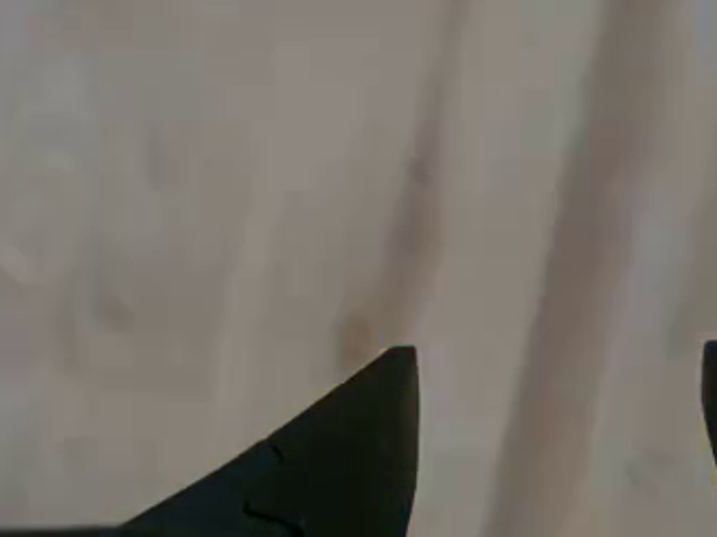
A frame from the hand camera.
[request] Verify: the surface at column 367, row 301 has smaller depth from the camera than the surface at column 235, row 507.
[reply] No
[request] If you measured straight from the surface at column 163, row 386 to the surface at column 235, row 507 with a ruler, what would you get? Use centimeters. Use a full sentence.
[reply] The surface at column 163, row 386 and the surface at column 235, row 507 are 17.6 cm apart.
[request] Distance of the surface at column 288, row 88 from the lens? Use centimeters. Use a full sentence.
[reply] Measured from the camera, the surface at column 288, row 88 is 22.1 cm away.
[request] Estimate the camera's range to the surface at column 97, row 16. Use centimeters. Use a full sentence.
[reply] The range from the camera to the surface at column 97, row 16 is 22.2 cm.
[request] What's the depth of the surface at column 205, row 288 in this frame? Use centimeters. Use a full sentence.
[reply] The distance from the camera to the surface at column 205, row 288 comes out to 22.9 cm.
[request] Tell me how far into the scene the surface at column 154, row 266 sits, measured from the camera. Use centimeters. Use a full sentence.
[reply] The picture puts the surface at column 154, row 266 at a depth of 22.9 cm.
